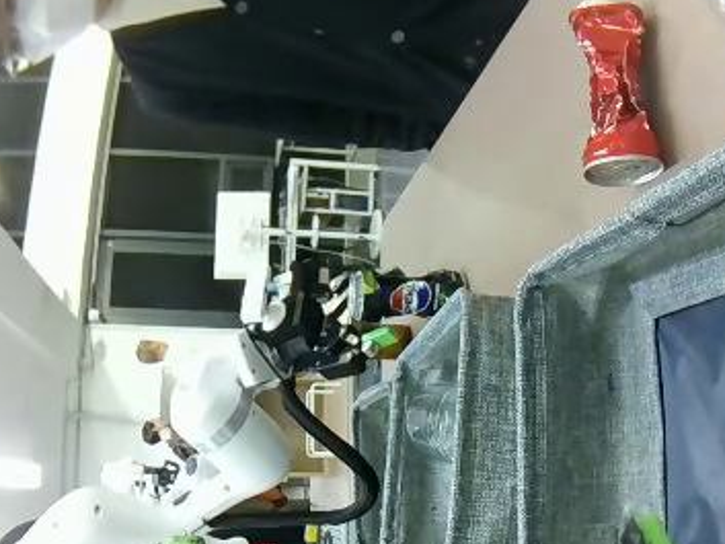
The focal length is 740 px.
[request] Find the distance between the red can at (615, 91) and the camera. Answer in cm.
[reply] It's 45.0 centimetres away.
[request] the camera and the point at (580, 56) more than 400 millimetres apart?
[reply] yes
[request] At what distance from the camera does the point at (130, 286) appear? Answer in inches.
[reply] The camera is 215.6 inches from the point at (130, 286).
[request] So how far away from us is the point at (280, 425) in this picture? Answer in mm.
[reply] I'd estimate 954 millimetres.
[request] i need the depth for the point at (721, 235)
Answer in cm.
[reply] The point at (721, 235) sits about 35.3 centimetres away.
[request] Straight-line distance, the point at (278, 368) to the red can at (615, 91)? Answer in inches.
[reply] Roughly 21.8 inches.
